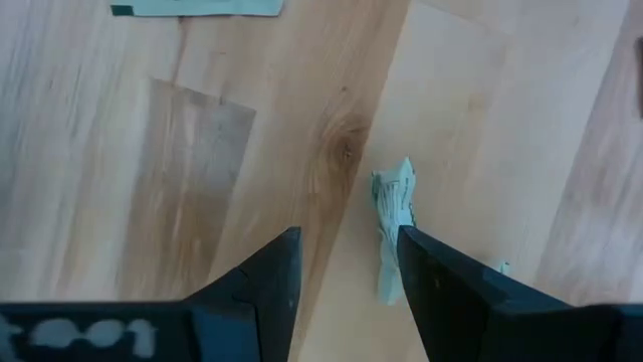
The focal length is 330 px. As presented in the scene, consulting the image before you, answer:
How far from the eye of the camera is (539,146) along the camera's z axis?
13.4cm

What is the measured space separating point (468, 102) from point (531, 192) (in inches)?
1.86

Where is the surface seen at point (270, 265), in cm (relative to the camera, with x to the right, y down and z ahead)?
(-1.2, 1.9, 7.4)

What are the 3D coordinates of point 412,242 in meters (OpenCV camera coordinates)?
(0.025, 0.017, 0.093)

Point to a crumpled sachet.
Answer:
(393, 226)

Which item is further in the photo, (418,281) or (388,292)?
(388,292)

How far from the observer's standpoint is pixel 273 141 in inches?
4.90

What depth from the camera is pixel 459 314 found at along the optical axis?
69 millimetres

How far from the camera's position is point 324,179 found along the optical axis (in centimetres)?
12.7

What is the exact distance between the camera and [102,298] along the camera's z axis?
12.3cm

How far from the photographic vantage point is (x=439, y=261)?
0.256ft

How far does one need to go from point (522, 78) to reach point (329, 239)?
0.103 metres

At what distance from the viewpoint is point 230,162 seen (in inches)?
4.87

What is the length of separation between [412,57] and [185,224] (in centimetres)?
10.9

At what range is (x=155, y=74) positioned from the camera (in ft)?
0.389

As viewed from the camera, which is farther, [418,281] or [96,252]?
[96,252]

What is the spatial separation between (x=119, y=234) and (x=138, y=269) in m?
0.015

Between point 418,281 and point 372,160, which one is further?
point 372,160
